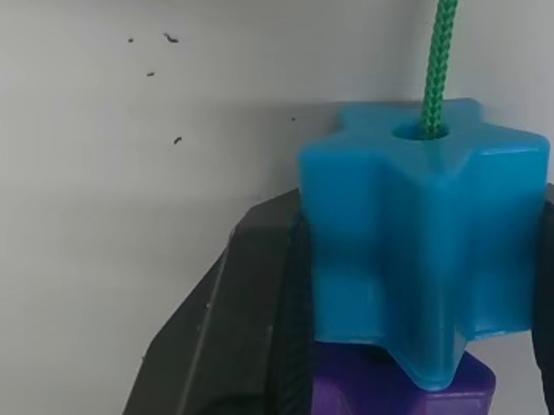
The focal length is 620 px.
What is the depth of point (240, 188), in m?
0.104
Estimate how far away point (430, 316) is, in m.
0.078
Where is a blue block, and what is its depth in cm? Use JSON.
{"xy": [422, 226], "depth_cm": 7.5}
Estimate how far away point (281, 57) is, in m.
0.095
